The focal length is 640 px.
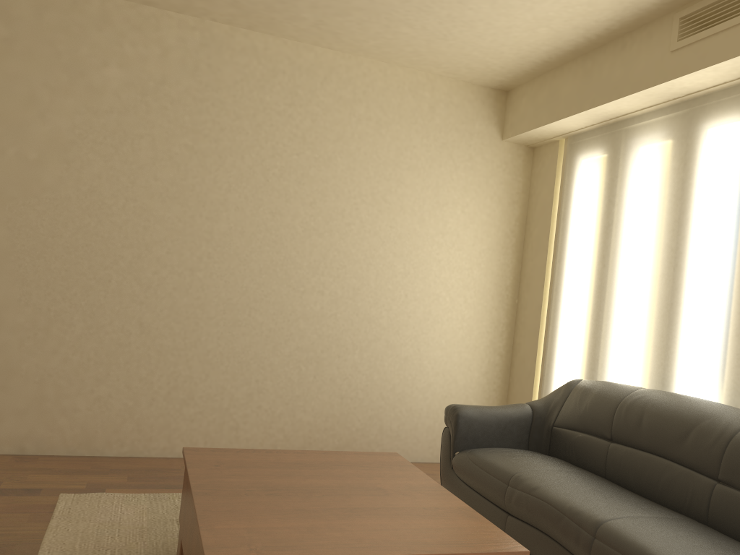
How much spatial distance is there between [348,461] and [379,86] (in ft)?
9.67

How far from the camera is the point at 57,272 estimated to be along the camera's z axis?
13.5 feet

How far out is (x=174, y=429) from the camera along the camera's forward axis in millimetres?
4369

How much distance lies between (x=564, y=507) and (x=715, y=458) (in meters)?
0.70

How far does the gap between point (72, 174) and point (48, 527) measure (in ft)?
7.19

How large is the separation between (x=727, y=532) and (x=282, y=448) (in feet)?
9.44

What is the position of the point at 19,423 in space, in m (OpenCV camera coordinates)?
(-2.22, 0.92, 4.06)

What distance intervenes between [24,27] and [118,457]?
111 inches

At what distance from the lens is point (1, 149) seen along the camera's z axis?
158 inches

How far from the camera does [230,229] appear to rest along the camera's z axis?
4.47m

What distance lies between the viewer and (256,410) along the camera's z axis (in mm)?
4549

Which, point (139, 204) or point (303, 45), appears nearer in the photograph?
point (139, 204)

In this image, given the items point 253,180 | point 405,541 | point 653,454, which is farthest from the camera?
point 253,180

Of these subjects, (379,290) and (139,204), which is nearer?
(139,204)

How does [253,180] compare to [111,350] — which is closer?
[111,350]

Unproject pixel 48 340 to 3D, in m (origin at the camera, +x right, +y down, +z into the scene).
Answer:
(-2.06, 0.40, 4.10)

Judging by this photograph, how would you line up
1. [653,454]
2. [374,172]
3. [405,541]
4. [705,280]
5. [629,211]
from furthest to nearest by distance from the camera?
[374,172] > [629,211] > [705,280] > [653,454] > [405,541]

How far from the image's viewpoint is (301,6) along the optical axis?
401cm

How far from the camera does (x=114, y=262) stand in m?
4.23

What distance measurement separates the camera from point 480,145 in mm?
5101

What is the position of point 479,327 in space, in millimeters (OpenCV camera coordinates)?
(876, 396, 5126)

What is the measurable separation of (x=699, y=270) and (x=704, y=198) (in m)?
0.40

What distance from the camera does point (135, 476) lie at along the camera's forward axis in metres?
3.89
